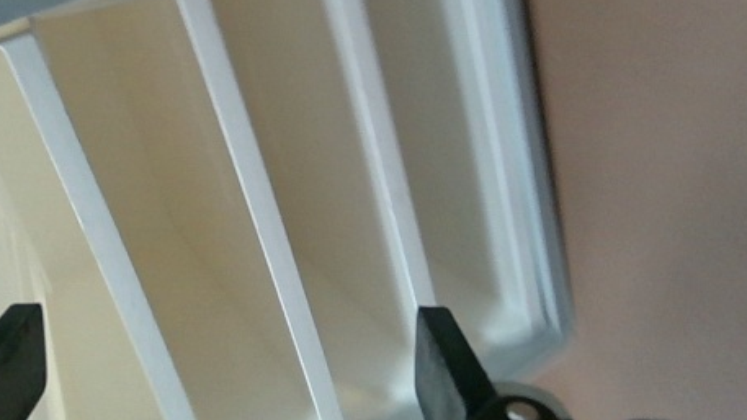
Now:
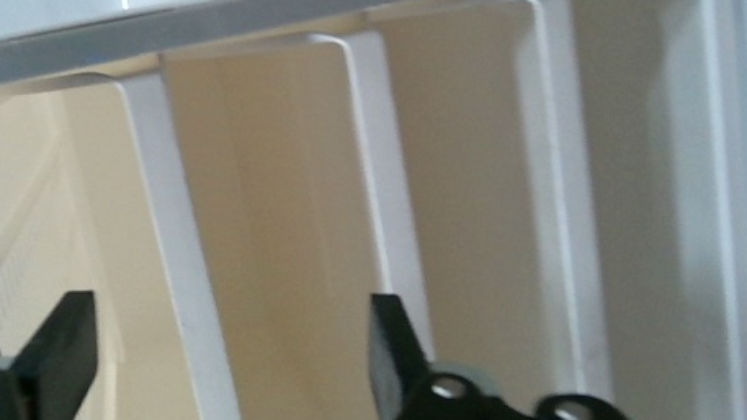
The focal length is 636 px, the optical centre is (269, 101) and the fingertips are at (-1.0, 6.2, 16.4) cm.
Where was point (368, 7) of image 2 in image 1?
out of view
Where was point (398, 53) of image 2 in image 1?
out of view
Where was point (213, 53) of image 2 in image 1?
[73, 10]
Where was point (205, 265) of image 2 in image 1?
[104, 198]
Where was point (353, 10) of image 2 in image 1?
out of view
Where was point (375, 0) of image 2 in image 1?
out of view
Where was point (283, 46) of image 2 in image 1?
out of view
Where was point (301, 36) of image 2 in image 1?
out of view
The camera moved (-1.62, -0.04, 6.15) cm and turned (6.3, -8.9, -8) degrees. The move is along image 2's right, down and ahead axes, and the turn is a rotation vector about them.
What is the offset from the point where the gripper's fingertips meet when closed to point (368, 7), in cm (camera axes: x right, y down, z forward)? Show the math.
Same point in image 1: out of view, so can't triangulate
Depth by eye: about 18.2 cm
Right of the camera = (x - centre x) * depth / focal length = (368 - 269) * 18.2 / 636 = 2.8 cm
Down from the camera = (y - centre y) * depth / focal length = (7 - 101) * 18.2 / 636 = -2.7 cm
Offset = (right, down, depth) - fingertips = (2.8, -2.7, 18.2) - (-1.0, 6.2, 16.4) = (3.8, -8.9, 1.8) cm
Between the fingers? no
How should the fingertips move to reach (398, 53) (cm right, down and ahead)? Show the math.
Same point in image 1: out of view, so can't triangulate
Depth by eye: about 20.3 cm
Right of the camera = (x - centre x) * depth / focal length = (398 - 269) * 20.3 / 636 = 4.1 cm
Down from the camera = (y - centre y) * depth / focal length = (53 - 101) * 20.3 / 636 = -1.5 cm
Offset = (right, down, depth) - fingertips = (4.1, -1.5, 20.3) - (-1.0, 6.2, 16.4) = (5.1, -7.7, 3.9) cm
Between the fingers? no
